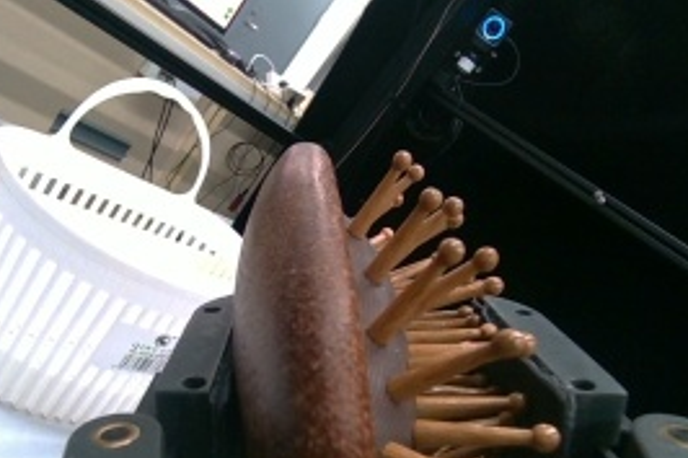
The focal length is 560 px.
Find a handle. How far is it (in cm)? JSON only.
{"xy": [130, 86], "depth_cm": 29.5}
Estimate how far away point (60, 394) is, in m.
0.267
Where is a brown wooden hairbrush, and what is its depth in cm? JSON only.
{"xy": [319, 379], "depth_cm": 6.9}
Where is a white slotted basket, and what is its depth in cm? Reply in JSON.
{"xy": [86, 260], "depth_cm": 23.2}
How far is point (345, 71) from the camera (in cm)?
145.4
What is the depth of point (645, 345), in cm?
116.8
